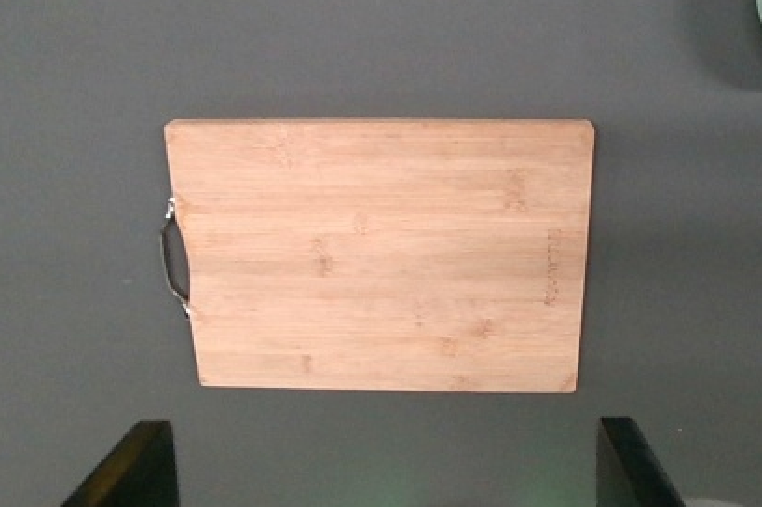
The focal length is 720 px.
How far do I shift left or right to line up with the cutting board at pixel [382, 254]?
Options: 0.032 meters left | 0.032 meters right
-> 0.032 meters left
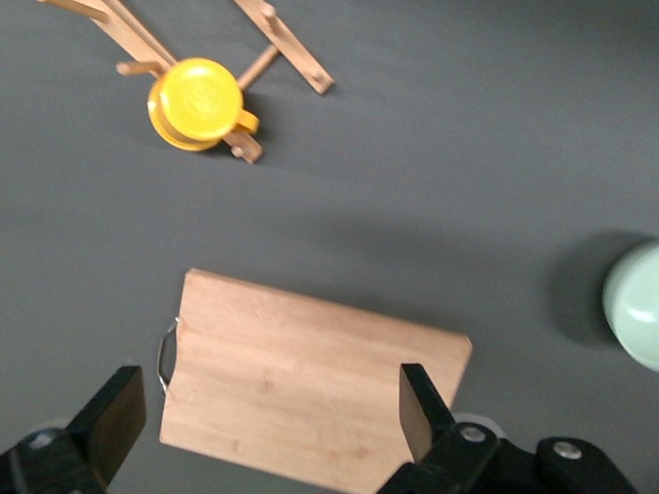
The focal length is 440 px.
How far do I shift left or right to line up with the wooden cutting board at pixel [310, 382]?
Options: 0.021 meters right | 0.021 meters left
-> 0.021 meters right
